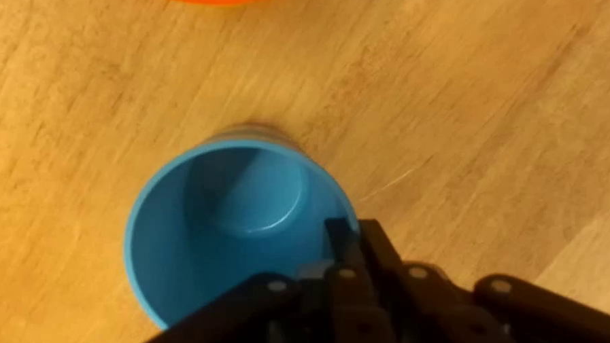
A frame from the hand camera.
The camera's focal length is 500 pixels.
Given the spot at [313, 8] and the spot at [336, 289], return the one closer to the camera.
The spot at [336, 289].
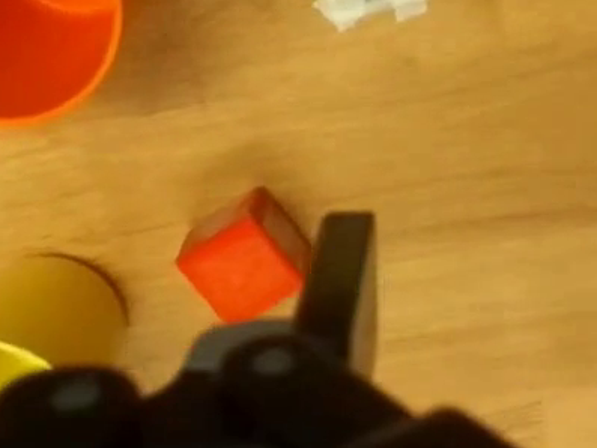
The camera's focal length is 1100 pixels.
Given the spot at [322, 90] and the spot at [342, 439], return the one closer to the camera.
The spot at [342, 439].
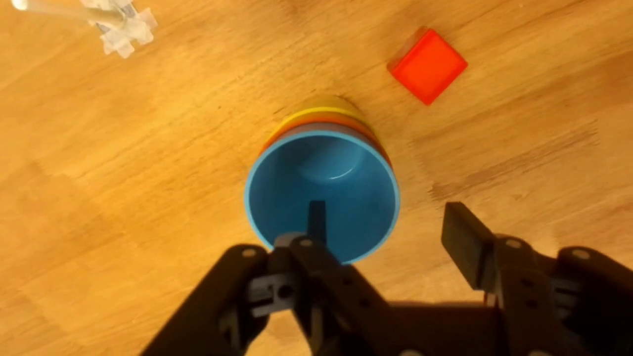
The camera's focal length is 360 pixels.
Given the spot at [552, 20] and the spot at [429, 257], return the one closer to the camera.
The spot at [552, 20].
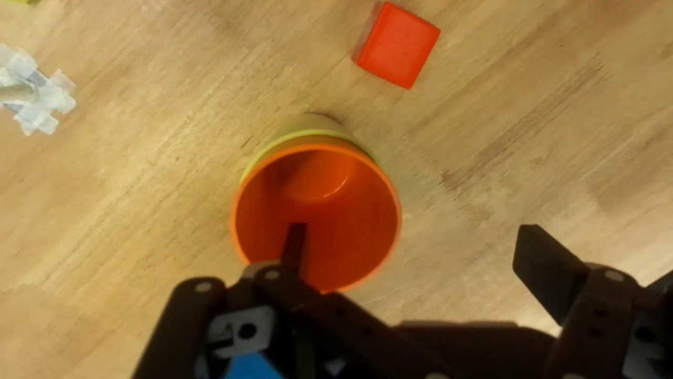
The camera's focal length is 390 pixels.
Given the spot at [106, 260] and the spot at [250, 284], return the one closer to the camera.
The spot at [250, 284].
